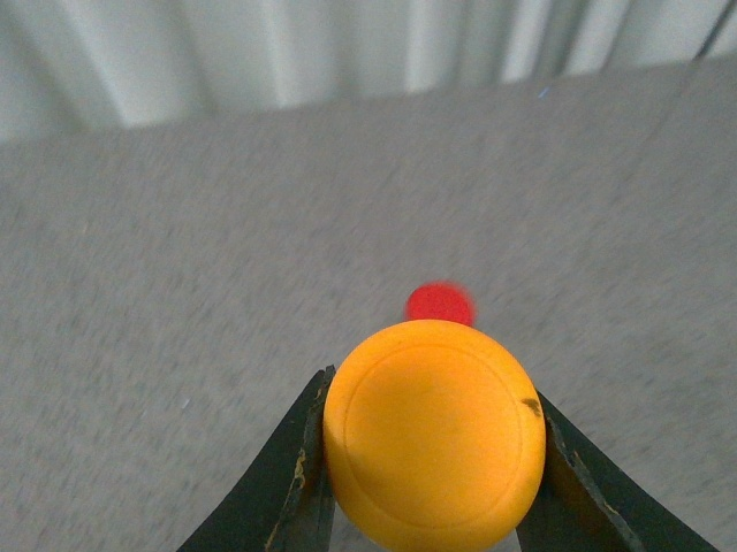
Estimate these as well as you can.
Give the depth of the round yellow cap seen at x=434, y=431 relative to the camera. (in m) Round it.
About 0.08m
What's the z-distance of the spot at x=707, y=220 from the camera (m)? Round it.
About 0.38m
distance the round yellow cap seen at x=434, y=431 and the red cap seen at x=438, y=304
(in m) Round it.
About 0.17m
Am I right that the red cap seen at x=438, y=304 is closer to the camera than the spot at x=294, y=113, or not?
Yep
